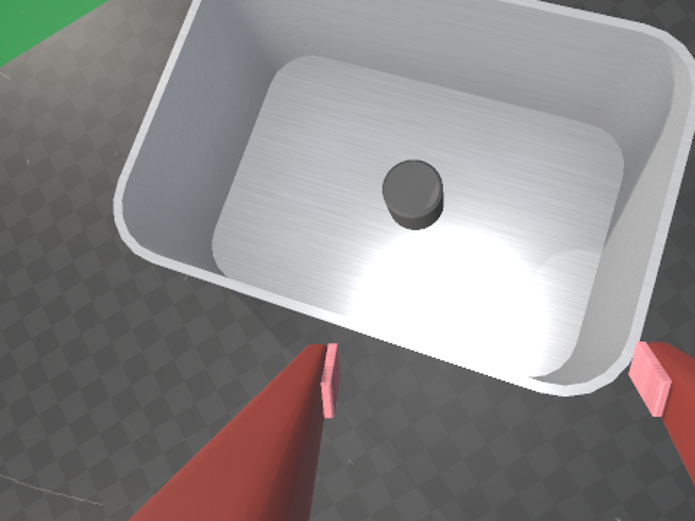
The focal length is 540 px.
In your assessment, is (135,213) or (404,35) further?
(404,35)

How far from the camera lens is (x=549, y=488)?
218 mm

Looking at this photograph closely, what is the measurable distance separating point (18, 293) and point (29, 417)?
2.39 inches

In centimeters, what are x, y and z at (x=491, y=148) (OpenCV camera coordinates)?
(6.7, -5.2, 24.6)

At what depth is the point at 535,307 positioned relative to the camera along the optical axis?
0.752ft

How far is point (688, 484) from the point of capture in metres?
0.21

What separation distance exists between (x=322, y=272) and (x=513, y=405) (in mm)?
103

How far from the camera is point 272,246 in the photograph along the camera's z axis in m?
0.26

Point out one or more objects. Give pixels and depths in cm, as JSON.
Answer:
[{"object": "cylinder", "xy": [413, 194], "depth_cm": 22.4}, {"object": "bin", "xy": [453, 93], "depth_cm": 25.4}]

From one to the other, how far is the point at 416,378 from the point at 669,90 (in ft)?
0.49

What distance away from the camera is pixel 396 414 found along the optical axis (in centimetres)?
23.6

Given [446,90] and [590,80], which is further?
[446,90]

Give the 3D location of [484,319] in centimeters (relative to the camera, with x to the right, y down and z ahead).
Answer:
(6.0, 2.6, 23.3)

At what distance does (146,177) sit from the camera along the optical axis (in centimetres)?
20.6

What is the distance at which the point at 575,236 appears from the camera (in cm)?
23.1

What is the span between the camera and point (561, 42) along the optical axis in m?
0.19

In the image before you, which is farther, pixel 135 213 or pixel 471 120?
pixel 471 120

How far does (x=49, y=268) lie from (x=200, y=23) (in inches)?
5.89
